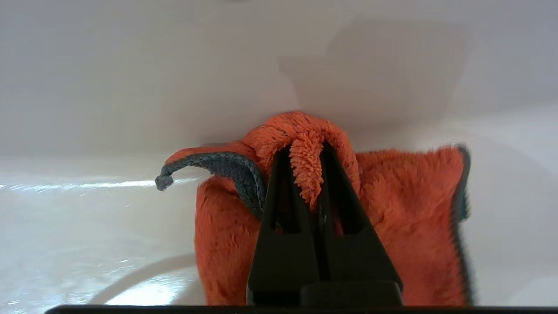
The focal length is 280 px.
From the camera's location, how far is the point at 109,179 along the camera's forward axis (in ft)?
0.497

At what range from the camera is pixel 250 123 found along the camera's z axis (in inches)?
5.26

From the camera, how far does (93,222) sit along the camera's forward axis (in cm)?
15.5

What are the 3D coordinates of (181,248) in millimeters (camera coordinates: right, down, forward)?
(-54, 49, 158)

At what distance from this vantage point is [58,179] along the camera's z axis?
0.492ft

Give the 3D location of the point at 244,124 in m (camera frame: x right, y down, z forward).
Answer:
(-0.016, -0.017, 0.134)

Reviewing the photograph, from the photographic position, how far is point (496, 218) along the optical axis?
0.448 feet

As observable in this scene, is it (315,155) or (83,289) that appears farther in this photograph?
(83,289)

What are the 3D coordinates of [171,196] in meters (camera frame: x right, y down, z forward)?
(-0.057, 0.019, 0.152)

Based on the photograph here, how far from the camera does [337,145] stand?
0.120 meters

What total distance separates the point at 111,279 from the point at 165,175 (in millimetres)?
76

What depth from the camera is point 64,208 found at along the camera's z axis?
153mm

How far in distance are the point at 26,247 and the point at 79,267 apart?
0.030 meters

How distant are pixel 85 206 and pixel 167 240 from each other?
0.155 ft

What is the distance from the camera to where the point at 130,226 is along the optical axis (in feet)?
0.511

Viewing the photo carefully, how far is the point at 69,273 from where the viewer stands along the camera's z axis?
159 mm

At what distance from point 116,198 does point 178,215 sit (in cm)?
3.5

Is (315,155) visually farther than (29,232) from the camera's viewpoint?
No

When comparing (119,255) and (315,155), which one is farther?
(119,255)

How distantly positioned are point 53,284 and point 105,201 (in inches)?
2.28

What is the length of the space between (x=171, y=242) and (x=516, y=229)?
0.577 feet
